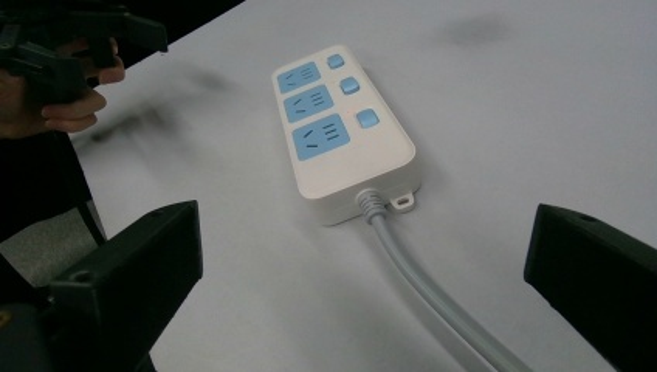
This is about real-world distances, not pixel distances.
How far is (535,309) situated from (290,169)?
0.172m

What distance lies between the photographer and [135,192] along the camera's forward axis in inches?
11.56

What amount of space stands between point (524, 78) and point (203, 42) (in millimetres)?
431

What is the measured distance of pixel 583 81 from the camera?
0.219m

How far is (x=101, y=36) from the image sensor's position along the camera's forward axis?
0.307 meters

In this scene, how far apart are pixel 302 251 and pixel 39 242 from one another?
1725 millimetres

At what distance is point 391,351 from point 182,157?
0.812 ft

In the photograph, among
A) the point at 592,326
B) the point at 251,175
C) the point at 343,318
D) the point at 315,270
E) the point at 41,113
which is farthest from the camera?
the point at 41,113

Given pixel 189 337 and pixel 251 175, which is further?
pixel 251 175

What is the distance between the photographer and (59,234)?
1.399 m

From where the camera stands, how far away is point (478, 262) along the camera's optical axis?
165 millimetres

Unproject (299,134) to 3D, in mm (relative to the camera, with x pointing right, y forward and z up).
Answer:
(-19, 225, 34)

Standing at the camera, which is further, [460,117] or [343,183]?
[460,117]

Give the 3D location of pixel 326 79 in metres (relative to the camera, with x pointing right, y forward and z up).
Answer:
(-0.001, 0.260, 0.082)

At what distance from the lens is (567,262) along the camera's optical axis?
77 mm

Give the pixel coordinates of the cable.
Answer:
(433,298)

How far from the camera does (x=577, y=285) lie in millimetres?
75

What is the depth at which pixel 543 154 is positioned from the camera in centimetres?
19.3
